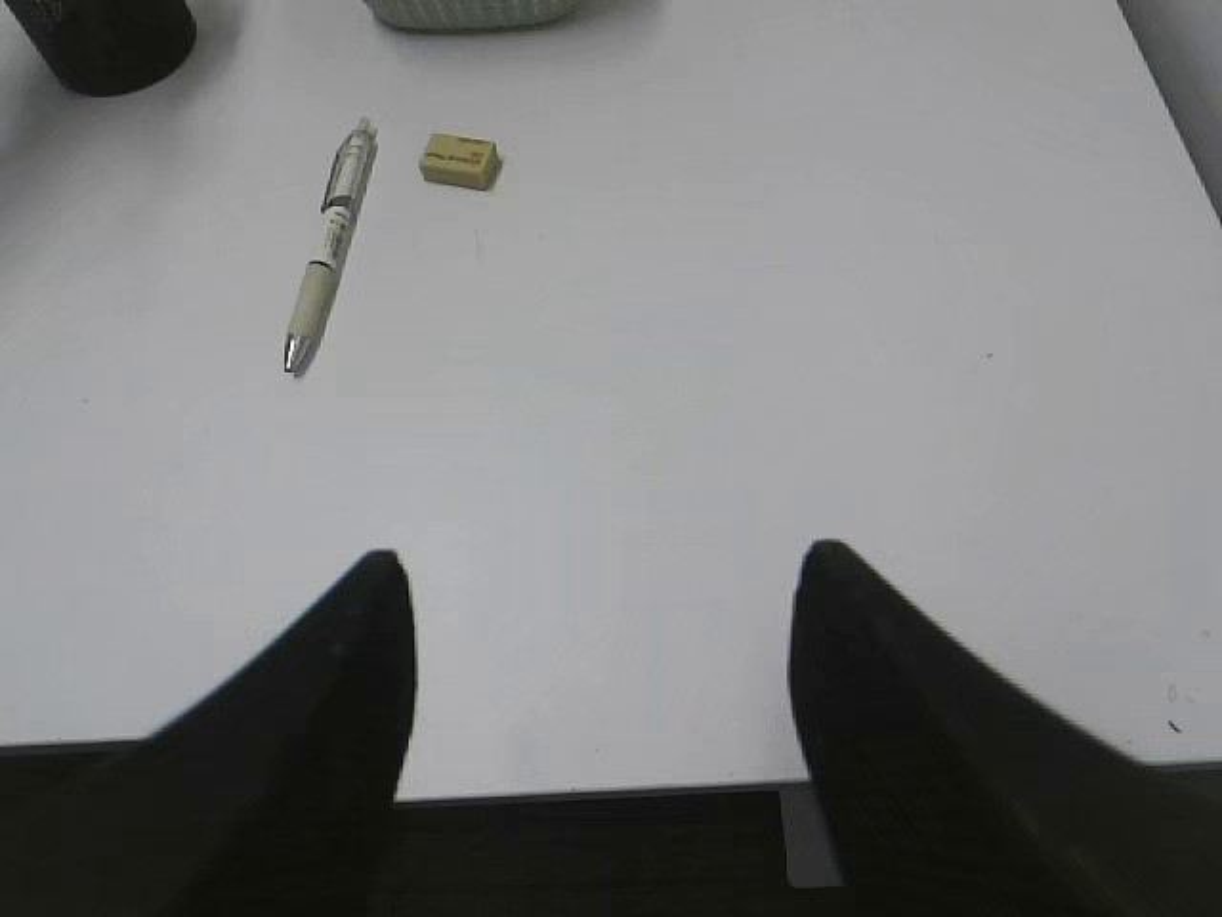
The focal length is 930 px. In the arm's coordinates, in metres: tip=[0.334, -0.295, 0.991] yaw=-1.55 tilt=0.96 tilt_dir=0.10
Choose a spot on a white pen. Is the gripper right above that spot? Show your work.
White pen: at (354, 157)
Going straight down, the gripper lands at: (667, 826)
Offset right in the picture ≈ -0.135 m
Offset up in the picture ≈ 0.297 m
Picture right, in the arm's axes = (cos(yaw), sin(yaw)) = (cos(-1.55), sin(-1.55)) = (0.021, -1.000)
Picture up, in the arm's axes = (-sin(yaw), cos(yaw)) = (1.000, 0.021)
Move = offset right · picture right + offset up · picture up = -0.135 · (0.021, -1.000) + 0.297 · (1.000, 0.021) = (0.294, 0.141) m
New position = tip + move = (0.334, -0.295) + (0.294, 0.141) = (0.628, -0.154) m
Distance to move = √(0.294² + 0.141²) = 0.326 m
Lined up (within 0.02 m)? 0.326 ≥ 0.02, so no
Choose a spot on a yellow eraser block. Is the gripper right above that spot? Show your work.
Yellow eraser block: at (455, 161)
Going straight down, the gripper lands at: (667, 826)
Offset right in the picture ≈ -0.084 m
Offset up in the picture ≈ 0.282 m
Picture right, in the arm's axes = (cos(yaw), sin(yaw)) = (cos(-1.55), sin(-1.55)) = (0.021, -1.000)
Picture up, in the arm's axes = (-sin(yaw), cos(yaw)) = (1.000, 0.021)
Move = offset right · picture right + offset up · picture up = -0.084 · (0.021, -1.000) + 0.282 · (1.000, 0.021) = (0.280, 0.090) m
New position = tip + move = (0.334, -0.295) + (0.280, 0.090) = (0.614, -0.205) m
Distance to move = √(0.280² + 0.090²) = 0.294 m
Lined up (within 0.02 m)? 0.294 ≥ 0.02, so no
